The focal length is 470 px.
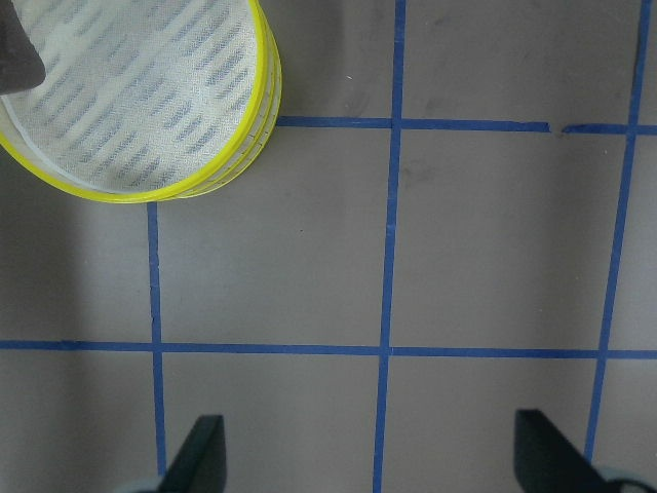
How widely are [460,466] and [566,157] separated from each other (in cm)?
35.5

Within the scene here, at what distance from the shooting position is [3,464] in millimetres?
529

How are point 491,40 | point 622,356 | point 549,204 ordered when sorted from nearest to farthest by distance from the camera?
point 491,40
point 549,204
point 622,356

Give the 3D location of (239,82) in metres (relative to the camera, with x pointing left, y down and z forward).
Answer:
(0.075, -0.127, 0.375)

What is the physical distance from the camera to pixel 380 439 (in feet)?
1.73

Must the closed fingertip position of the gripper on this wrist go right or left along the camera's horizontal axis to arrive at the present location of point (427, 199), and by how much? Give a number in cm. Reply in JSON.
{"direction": "right", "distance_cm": 8.3}

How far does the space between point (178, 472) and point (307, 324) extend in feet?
1.29

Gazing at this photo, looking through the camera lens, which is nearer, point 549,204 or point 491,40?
point 491,40

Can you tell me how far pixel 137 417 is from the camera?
0.52 m

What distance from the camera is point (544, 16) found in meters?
0.45

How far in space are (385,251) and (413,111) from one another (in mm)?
142

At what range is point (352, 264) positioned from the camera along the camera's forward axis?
1.614 ft

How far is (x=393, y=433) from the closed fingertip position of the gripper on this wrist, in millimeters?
401

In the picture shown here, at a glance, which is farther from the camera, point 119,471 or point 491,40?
point 119,471

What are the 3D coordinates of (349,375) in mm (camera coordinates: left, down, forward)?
(-16, 143, 514)

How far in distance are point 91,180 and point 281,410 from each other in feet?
1.00

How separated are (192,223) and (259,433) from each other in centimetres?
24.3

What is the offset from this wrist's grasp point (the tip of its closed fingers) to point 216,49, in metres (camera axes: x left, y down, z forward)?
(0.104, -0.212, 0.212)

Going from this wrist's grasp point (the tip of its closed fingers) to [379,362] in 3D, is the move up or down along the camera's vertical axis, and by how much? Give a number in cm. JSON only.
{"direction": "down", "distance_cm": 6.8}

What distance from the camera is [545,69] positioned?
1.506 feet

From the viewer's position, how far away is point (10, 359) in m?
0.51

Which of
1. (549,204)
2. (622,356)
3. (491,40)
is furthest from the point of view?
(622,356)

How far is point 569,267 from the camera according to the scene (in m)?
0.49

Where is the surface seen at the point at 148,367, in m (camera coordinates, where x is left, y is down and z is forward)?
(0.201, 0.133, 0.510)

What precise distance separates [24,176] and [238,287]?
24.0 centimetres

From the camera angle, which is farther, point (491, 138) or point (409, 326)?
point (409, 326)

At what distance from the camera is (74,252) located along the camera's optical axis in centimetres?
48.7
